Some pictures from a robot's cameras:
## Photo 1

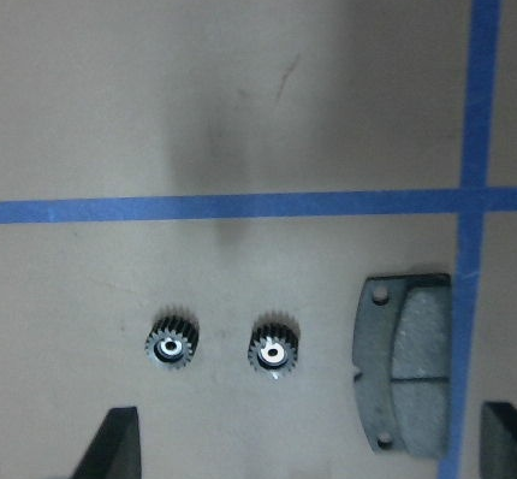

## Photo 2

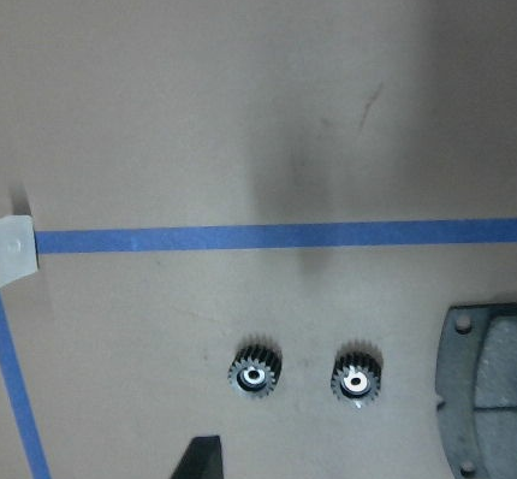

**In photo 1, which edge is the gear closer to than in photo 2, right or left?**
left

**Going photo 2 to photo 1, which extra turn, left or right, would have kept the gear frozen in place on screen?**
left

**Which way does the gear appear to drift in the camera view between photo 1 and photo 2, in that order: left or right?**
right

